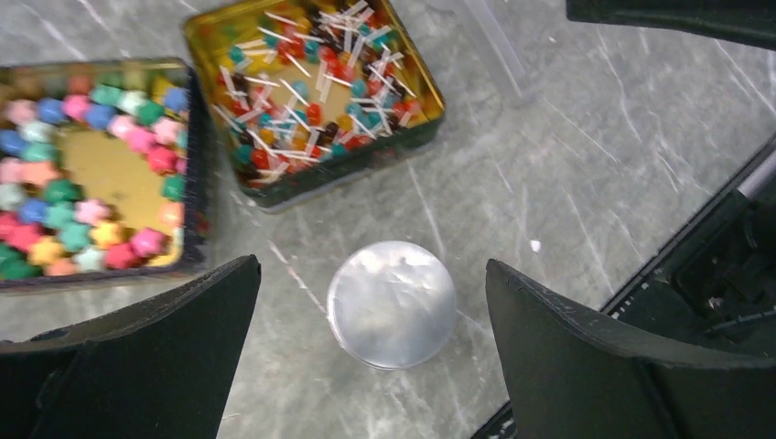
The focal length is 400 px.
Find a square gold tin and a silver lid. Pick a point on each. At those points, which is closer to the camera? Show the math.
Square gold tin: pixel (224, 26), depth ~ 34.7 cm
Silver lid: pixel (392, 288), depth ~ 25.7 cm
Depths: 25.7 < 34.7
Answer: silver lid
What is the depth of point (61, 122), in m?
0.340
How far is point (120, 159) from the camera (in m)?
0.338
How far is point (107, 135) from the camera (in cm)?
34.3
